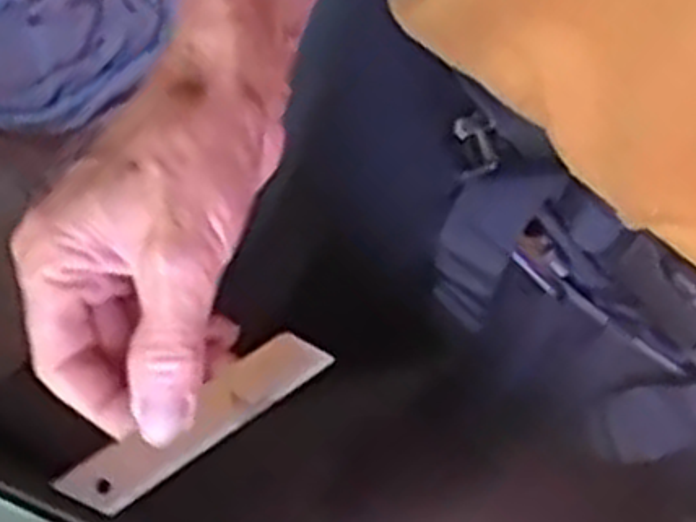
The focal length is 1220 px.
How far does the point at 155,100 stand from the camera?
391 millimetres

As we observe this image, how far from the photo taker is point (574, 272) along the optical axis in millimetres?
486

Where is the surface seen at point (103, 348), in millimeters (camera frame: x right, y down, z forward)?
(-81, 29, 400)

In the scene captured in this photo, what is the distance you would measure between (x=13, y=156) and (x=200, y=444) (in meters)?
0.731

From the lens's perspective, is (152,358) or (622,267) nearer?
(152,358)

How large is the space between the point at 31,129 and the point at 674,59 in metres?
0.807

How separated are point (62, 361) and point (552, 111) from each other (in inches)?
7.21

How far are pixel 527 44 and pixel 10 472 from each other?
0.764 m

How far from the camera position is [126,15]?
1058mm

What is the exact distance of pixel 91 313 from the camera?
1.306 feet

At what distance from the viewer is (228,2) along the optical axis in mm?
395

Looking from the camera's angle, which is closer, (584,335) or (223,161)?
(223,161)

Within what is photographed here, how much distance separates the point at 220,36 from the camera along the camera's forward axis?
39.6 cm

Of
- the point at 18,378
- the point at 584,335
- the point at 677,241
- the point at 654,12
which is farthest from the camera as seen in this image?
the point at 18,378

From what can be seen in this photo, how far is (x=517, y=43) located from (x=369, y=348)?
3.400 ft

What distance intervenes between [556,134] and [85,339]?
175 mm

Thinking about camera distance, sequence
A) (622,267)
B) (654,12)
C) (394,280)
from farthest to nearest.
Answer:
(394,280)
(622,267)
(654,12)

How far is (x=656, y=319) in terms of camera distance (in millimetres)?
476

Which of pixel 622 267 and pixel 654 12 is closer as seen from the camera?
pixel 654 12

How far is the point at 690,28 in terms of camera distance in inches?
12.18

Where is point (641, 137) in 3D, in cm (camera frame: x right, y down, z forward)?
(8.9, -3.7, 37.8)

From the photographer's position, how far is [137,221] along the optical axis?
1.252 ft

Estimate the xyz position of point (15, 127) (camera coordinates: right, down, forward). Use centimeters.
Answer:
(-28.4, -11.4, 104.2)
